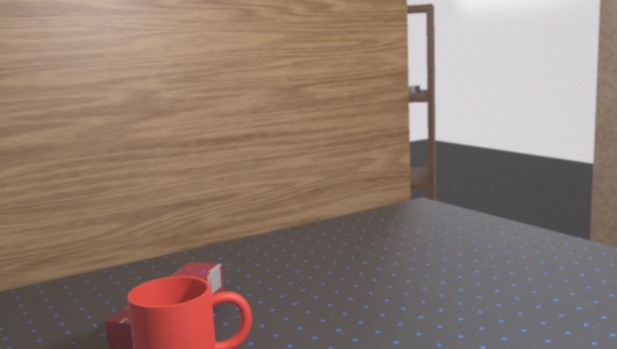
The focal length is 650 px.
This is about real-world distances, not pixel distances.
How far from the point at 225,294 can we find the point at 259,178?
0.493m

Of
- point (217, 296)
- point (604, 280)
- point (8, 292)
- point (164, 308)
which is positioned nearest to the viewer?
point (164, 308)

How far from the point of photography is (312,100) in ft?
3.685

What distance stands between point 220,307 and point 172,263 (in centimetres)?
18.8

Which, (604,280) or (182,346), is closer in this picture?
(182,346)

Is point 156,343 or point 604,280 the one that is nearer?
point 156,343

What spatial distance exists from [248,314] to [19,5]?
1.766 feet

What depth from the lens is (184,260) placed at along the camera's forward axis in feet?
3.071

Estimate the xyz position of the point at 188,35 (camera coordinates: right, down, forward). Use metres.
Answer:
(-0.182, -0.212, 0.988)

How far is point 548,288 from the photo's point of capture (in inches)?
30.38

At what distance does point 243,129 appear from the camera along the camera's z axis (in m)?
1.060

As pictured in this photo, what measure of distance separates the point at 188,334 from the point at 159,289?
0.242 feet

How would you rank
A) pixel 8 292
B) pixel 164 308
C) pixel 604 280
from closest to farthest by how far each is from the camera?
pixel 164 308 < pixel 604 280 < pixel 8 292

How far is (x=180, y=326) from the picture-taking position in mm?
565

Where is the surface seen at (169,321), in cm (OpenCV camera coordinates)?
(-12.0, 12.7, 56.2)

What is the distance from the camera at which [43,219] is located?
914 mm

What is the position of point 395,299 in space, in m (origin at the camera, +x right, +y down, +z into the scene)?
(0.102, 0.147, 0.760)

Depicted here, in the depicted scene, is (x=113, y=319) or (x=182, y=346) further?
(x=113, y=319)

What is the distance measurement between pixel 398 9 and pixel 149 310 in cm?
81.8

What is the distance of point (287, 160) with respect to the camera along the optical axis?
1.114 meters

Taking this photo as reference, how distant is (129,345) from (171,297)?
0.069 meters

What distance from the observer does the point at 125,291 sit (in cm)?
82.7

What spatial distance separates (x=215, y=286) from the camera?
2.574 ft
